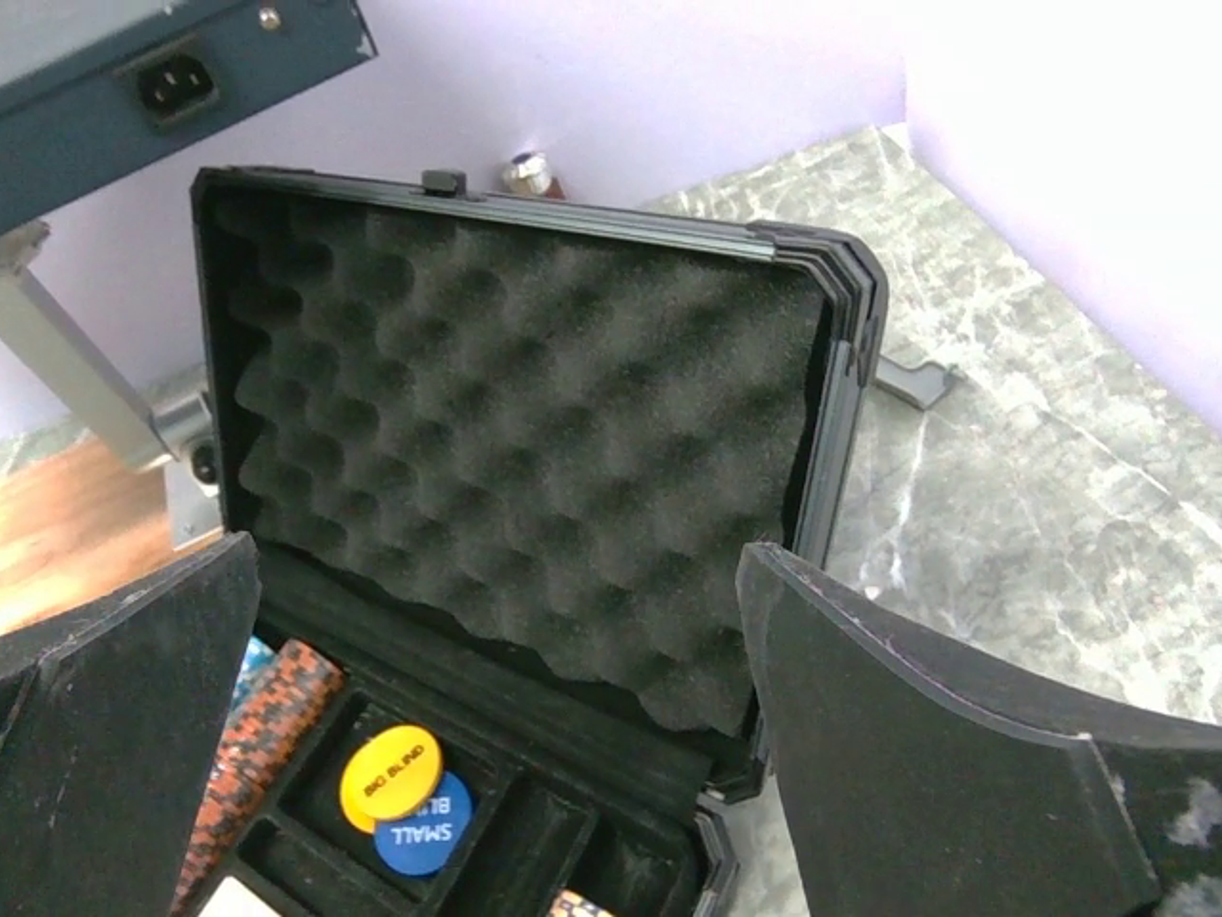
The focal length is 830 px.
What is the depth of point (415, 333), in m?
0.372
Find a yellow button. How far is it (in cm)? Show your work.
Pixel: (394, 768)
Edges: (358, 809), (431, 736)
Span in pixels = √((431 − 358)² + (809 − 736)²) = 103 px
Physical span ≈ 4.8 cm
Distance = focal length × physical span / span in pixels = 830 × 4.8 / 103 = 38.7 cm
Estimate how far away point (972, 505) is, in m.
0.432
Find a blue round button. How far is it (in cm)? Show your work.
Pixel: (417, 841)
Edges: (386, 864), (471, 799)
Span in pixels = √((471 − 386)² + (864 − 799)²) = 107 px
Physical span ≈ 4.8 cm
Distance = focal length × physical span / span in pixels = 830 × 4.8 / 107 = 37.2 cm
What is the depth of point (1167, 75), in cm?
40.2
